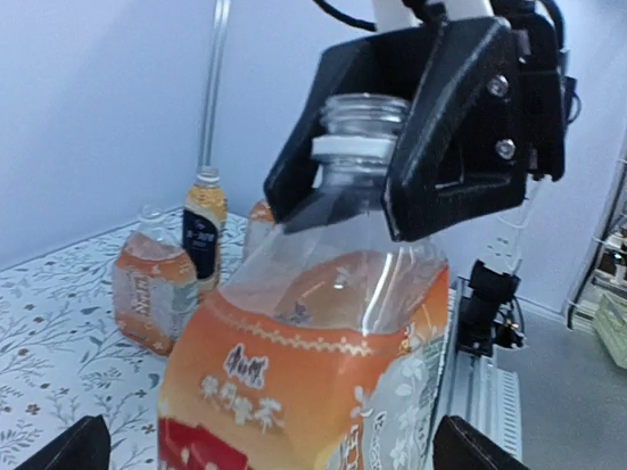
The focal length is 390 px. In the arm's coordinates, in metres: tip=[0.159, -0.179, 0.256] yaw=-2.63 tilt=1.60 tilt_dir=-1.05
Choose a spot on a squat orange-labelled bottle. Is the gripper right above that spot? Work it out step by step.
Squat orange-labelled bottle: pixel (151, 286)
Spot straight below the gripper: (271, 443)
Error right in the picture ≈ -0.114 m
Error up in the picture ≈ 0.309 m
Picture right, in the arm's axes = (cos(yaw), sin(yaw)) = (cos(-2.63), sin(-2.63)) = (-0.872, -0.490)
Picture up, in the arm's axes = (-sin(yaw), cos(yaw)) = (0.490, -0.872)
Move = error right × picture right + error up × picture up = -0.114 × (-0.872, -0.490) + 0.309 × (0.490, -0.872) = (0.251, -0.214) m
Goal = tip + move = (0.159, -0.179) + (0.251, -0.214) = (0.410, -0.393) m
Length of the move = √(0.251² + (-0.214)²) = 0.330 m
Lined up (within 0.02 m)? 0.330 ≥ 0.02, so no
